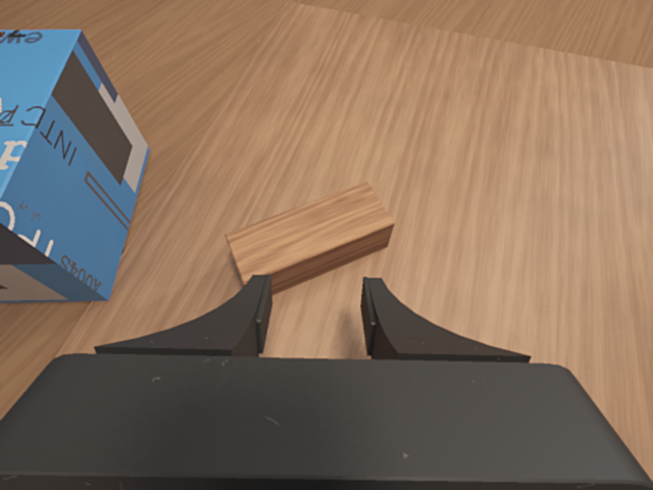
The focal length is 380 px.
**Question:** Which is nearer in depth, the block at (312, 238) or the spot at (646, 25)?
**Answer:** block at (312, 238)

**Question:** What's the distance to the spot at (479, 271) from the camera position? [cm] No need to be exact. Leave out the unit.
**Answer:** 20

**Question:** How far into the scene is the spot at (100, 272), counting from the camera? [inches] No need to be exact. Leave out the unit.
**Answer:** 7

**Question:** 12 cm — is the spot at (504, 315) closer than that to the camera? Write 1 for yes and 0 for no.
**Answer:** 0

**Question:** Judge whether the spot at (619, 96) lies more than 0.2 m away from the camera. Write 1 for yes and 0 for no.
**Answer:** 1

